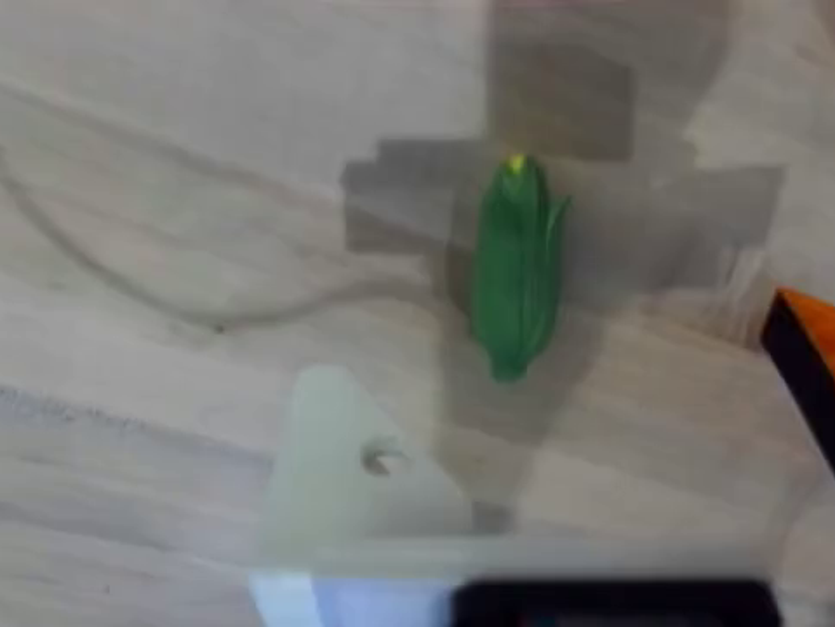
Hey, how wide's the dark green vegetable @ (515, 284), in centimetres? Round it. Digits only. 4
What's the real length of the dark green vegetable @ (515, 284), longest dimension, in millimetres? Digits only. 89
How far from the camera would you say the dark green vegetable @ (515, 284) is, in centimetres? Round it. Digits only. 25
